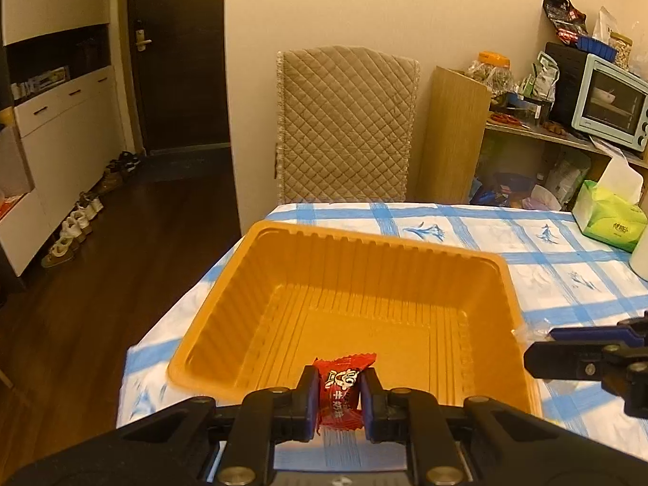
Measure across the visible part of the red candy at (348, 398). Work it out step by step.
Real size ~ 3.2 cm
Opposite edges: (344, 356), (351, 430)
Size in the image = sqrt((351 - 344)**2 + (430 - 356)**2) = 74 px
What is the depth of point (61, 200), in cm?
161.0
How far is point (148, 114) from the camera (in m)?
2.408
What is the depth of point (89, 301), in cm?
135.8
